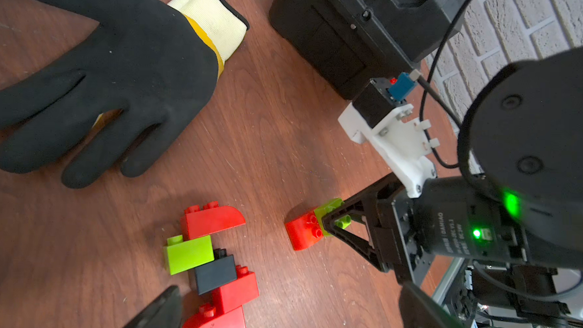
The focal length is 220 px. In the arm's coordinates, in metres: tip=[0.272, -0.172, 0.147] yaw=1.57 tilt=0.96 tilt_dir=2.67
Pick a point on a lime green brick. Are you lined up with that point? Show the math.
Lime green brick: at (189, 254)
Going straight down, the gripper lands at: (221, 271)
Offset right in the image ≈ -0.026 m
Offset up in the image ≈ 0.012 m
Image right, in the arm's axes = (cos(yaw), sin(yaw)) = (cos(1.57), sin(1.57)) = (0.001, 1.000)
Image up, in the arm's axes = (-sin(yaw), cos(yaw)) = (-1.000, 0.001)
Move = offset right × image right + offset up × image up = -0.026 × (0.001, 1.000) + 0.012 × (-1.000, 0.001) = (-0.012, -0.026) m
Target = tip + move = (0.272, -0.172) + (-0.012, -0.026) = (0.260, -0.198) m
Distance to move = √((-0.012)² + (-0.026)²) = 0.029 m
Lined up (within 0.02 m)? 0.029 ≥ 0.02, so no
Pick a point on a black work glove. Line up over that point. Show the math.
Black work glove: at (144, 67)
Going straight down, the gripper lands at: (221, 271)
Offset right in the image ≈ -0.083 m
Offset up in the image ≈ 0.163 m
Image right, in the arm's axes = (cos(yaw), sin(yaw)) = (cos(1.57), sin(1.57)) = (0.001, 1.000)
Image up, in the arm's axes = (-sin(yaw), cos(yaw)) = (-1.000, 0.001)
Move = offset right × image right + offset up × image up = -0.083 × (0.001, 1.000) + 0.163 × (-1.000, 0.001) = (-0.163, -0.083) m
Target = tip + move = (0.272, -0.172) + (-0.163, -0.083) = (0.109, -0.255) m
Distance to move = √((-0.163)² + (-0.083)²) = 0.183 m
Lined up before moving (within 0.02 m)? 0.183 ≥ 0.02, so no
